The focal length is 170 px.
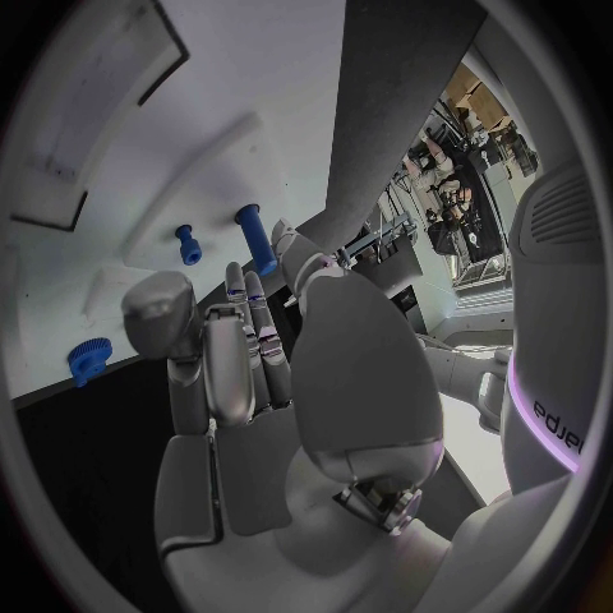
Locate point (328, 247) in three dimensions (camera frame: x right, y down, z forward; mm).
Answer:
(76, -131, 467)

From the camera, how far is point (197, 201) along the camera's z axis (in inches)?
3.34

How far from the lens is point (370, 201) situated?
12.12 inches

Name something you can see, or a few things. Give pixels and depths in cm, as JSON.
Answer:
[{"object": "short blue peg", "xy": [189, 244], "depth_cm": 9.1}, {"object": "tall blue peg", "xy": [256, 238], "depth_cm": 11.7}]

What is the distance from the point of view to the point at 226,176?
0.280 ft

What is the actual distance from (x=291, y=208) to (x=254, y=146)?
9.6 centimetres

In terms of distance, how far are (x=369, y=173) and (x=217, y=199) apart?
8.02 inches

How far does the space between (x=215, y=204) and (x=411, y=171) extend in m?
2.97

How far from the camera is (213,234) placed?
124mm

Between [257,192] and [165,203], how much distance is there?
0.07 meters

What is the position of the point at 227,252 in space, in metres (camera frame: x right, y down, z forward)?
(-0.078, -0.045, 0.168)

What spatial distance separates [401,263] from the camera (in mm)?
1322

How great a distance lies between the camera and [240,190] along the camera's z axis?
0.339 feet

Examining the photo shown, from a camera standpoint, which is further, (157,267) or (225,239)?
(225,239)

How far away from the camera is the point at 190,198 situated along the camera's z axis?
8.0 centimetres

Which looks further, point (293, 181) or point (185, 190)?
point (293, 181)

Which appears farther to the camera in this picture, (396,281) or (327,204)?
(396,281)

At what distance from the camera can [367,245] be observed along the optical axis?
128.4cm
